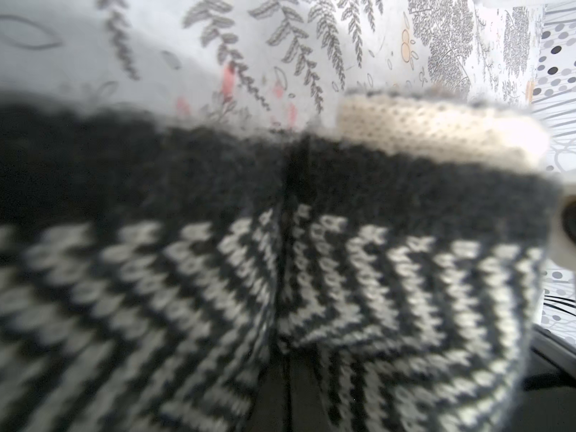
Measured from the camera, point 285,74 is 3.7 inches away.
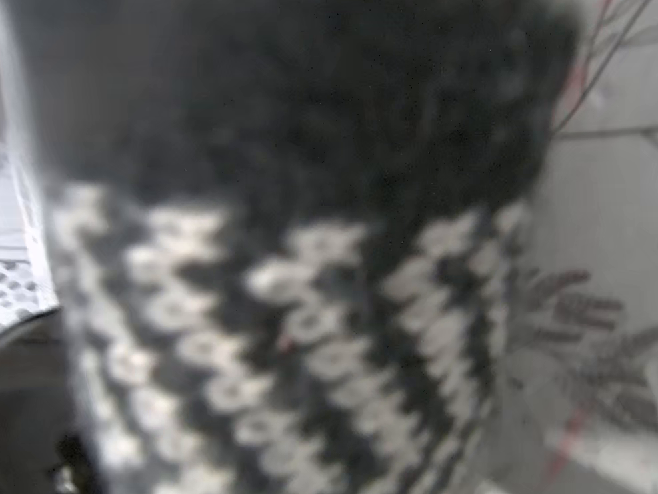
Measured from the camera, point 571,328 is 3.2 inches away.
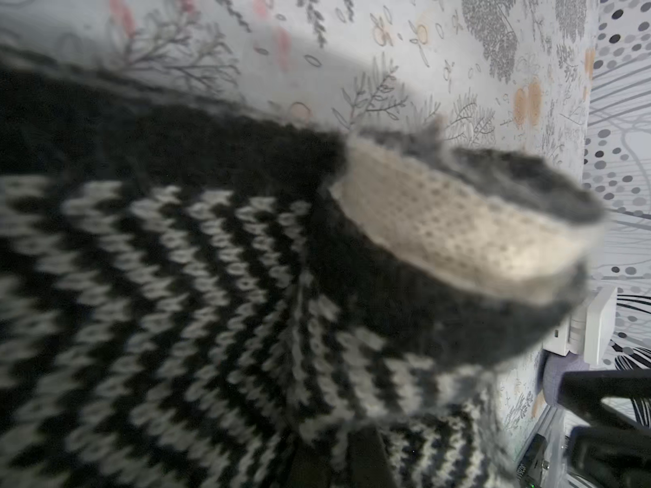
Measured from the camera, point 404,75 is 5.0 inches away.
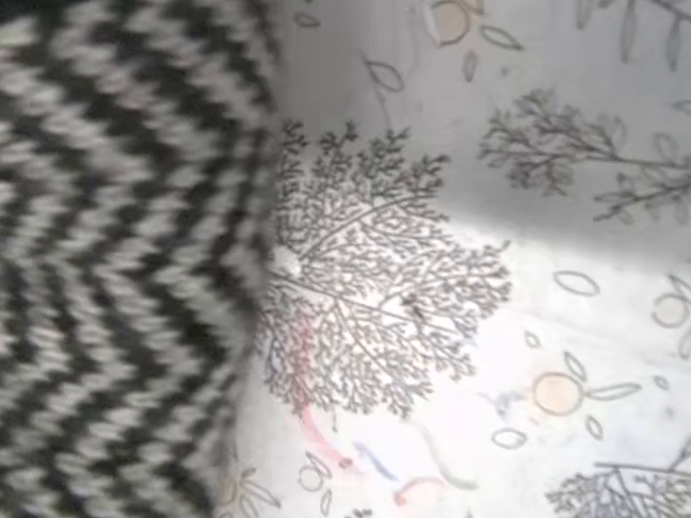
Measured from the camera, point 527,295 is 5.9 inches away.
